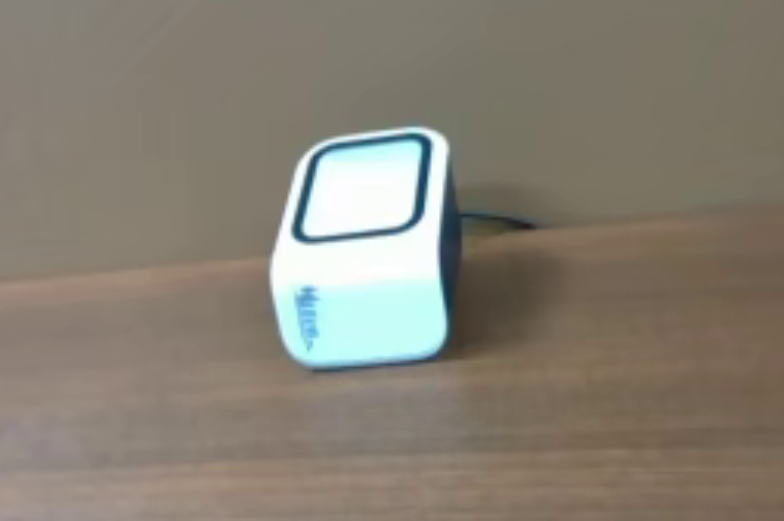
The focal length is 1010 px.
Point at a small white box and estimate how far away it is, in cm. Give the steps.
Location: (367, 252)
Endpoints: (274, 248), (457, 248)
Size in the image = 457 - 274 = 183 px
Real size ≈ 9.4 cm
Distance from the camera = focal length * real size / size in the image = 1010 * 9.4 / 183 = 51.9 cm
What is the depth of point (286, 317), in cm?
51.2
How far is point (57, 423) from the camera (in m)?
0.53
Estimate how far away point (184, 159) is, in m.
0.66
